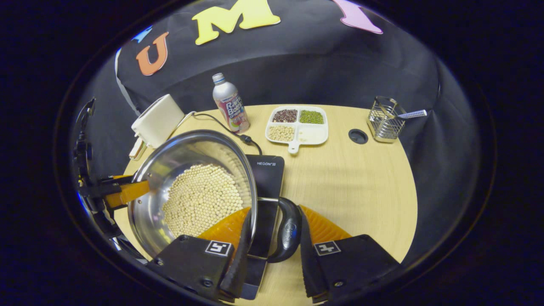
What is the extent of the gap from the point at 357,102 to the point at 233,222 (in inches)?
23.74

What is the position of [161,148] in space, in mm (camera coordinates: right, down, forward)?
(-216, -18, 196)

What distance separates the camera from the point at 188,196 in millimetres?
202

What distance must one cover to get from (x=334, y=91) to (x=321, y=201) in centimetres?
46.2

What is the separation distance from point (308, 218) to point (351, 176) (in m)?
0.18

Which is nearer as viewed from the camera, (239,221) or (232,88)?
(239,221)

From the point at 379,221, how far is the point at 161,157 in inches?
17.27

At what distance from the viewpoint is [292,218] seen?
10.7cm

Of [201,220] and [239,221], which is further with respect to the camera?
[201,220]

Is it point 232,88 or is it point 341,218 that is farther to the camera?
point 232,88

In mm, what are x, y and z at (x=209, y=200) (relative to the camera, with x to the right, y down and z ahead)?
(-105, 81, 196)

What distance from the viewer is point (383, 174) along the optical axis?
0.22m

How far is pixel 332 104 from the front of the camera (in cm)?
49.9

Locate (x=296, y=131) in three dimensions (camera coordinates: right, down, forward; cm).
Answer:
(5.3, -6.7, 32.2)

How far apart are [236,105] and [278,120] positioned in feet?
0.41

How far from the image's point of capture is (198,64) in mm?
401

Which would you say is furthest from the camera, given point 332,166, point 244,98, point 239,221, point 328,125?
point 244,98

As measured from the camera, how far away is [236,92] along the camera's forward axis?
29.2cm

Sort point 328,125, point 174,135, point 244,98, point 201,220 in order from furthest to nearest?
point 244,98
point 174,135
point 328,125
point 201,220

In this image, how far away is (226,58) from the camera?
38.8 cm

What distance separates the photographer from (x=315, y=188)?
241 mm

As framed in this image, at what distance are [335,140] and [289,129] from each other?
119 mm

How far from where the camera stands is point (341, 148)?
286mm
